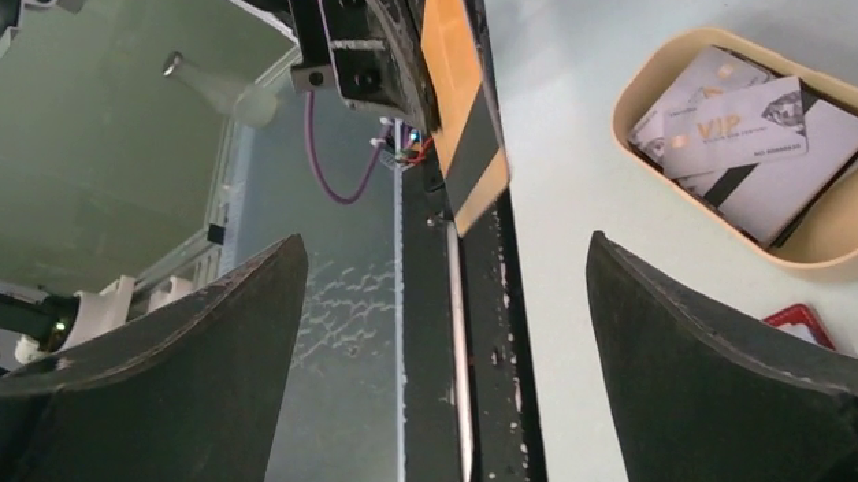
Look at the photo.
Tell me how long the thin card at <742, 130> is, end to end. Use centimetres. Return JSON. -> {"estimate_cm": 8.3}
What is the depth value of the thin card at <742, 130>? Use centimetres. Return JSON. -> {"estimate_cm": 36.6}
